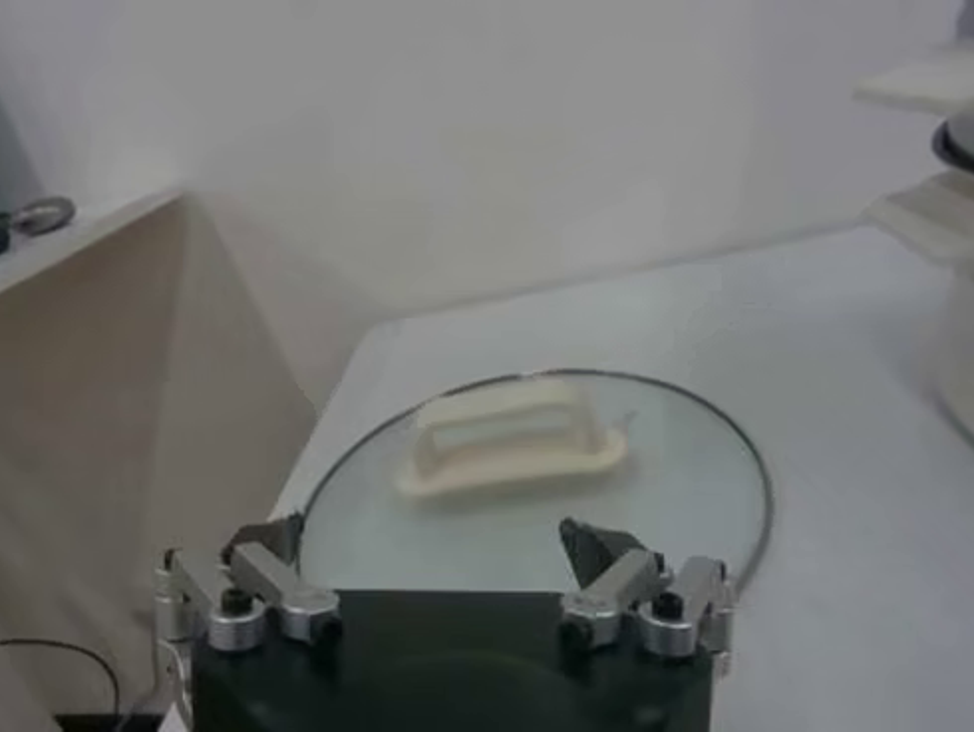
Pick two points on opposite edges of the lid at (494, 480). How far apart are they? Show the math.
Actual span ≈ 28.0 cm
Endpoints: (324, 480), (768, 480)
Span in the image = 768 - 324 = 444 px
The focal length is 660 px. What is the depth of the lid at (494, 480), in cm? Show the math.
Distance = focal length * actual span / span in the image = 660 * 28.0 / 444 = 41.6 cm
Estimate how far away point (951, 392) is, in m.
0.333
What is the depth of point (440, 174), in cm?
65.7
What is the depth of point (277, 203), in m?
0.708
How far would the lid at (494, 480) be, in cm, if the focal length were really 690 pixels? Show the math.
Distance = focal length * actual span / span in the image = 690 * 28.0 / 444 = 43.5 cm
